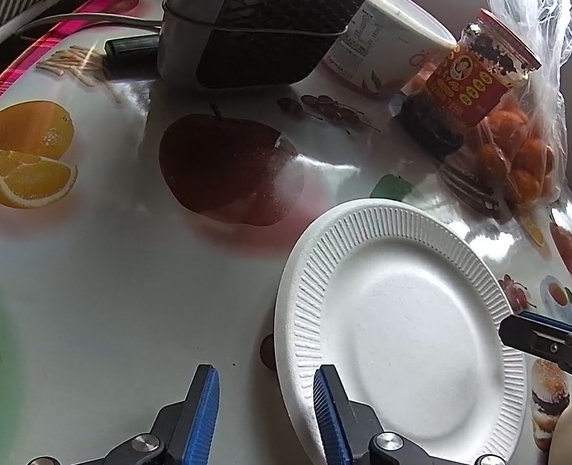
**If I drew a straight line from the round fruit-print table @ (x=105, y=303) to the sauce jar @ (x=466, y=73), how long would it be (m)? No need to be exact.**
0.29 meters.

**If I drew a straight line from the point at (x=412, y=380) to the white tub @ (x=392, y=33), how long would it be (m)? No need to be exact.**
0.25 meters.

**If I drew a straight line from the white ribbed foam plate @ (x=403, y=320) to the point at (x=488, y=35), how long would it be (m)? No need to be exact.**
0.22 meters.

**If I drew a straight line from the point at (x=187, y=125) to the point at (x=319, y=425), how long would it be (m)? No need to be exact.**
0.17 meters.

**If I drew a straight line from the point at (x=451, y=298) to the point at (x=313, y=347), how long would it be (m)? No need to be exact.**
0.11 meters.

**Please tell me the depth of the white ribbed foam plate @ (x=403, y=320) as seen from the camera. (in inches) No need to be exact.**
7 inches.

